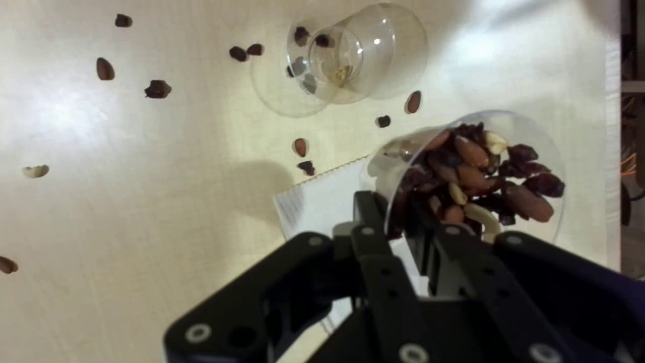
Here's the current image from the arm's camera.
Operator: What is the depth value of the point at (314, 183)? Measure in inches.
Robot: It's roughly 15.2 inches from the lens.
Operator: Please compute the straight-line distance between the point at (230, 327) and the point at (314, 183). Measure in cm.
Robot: About 30.4 centimeters, straight-line.
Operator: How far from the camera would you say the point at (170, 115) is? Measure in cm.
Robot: I'd say 37.3 centimeters.
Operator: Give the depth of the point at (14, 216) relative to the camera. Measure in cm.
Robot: It's 38.7 centimeters away.
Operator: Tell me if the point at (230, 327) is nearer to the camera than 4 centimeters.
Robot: No.
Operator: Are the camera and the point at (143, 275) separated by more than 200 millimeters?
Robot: Yes.
